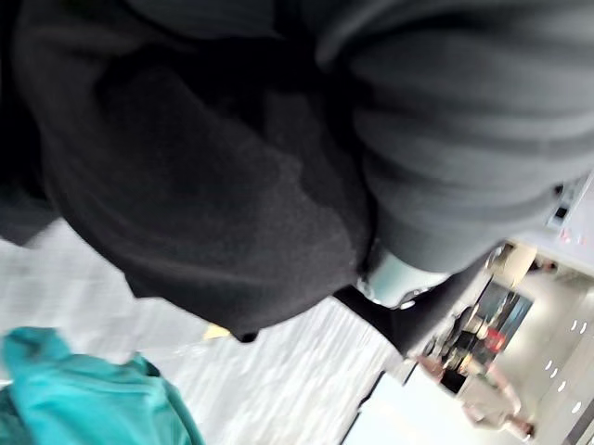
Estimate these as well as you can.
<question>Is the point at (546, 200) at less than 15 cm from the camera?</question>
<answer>yes</answer>
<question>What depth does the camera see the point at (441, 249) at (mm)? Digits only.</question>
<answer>87</answer>
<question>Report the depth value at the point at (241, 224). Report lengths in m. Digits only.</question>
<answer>0.092</answer>
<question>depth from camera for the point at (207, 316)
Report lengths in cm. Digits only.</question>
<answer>11.4</answer>
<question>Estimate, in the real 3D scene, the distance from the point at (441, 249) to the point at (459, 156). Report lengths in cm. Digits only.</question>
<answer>3.5</answer>
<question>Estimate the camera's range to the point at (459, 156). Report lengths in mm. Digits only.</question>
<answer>61</answer>
